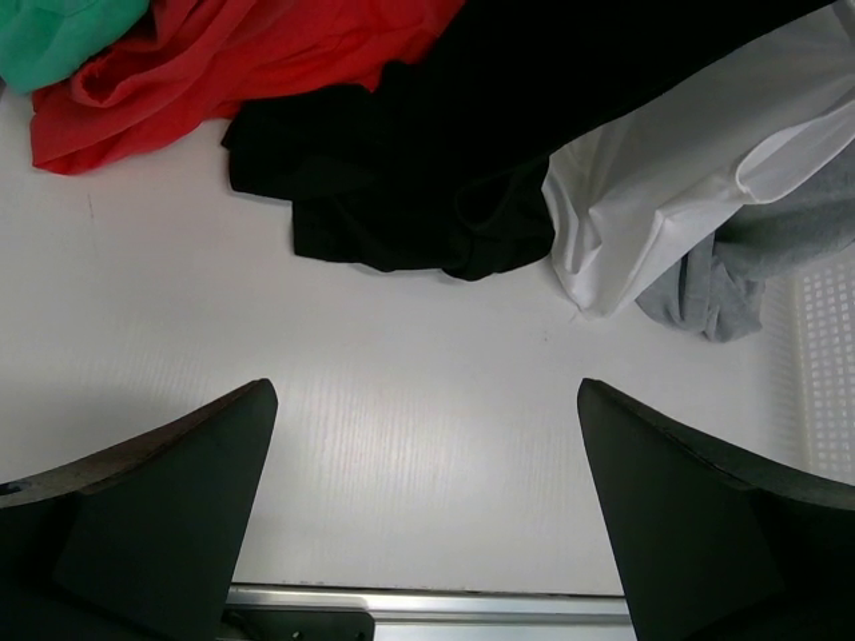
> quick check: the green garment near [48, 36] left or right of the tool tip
left
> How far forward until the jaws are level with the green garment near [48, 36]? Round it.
Something like 18 cm.
